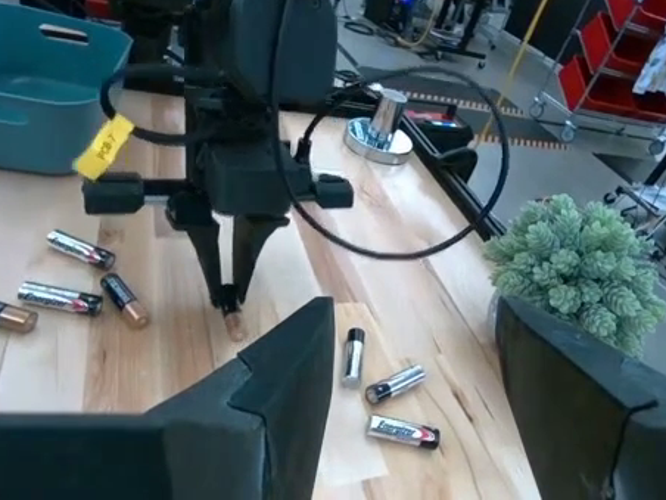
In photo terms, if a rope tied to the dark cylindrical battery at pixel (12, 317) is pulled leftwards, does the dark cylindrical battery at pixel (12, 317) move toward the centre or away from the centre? Away from the centre
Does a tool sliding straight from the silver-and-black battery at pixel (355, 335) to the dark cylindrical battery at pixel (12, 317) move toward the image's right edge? No
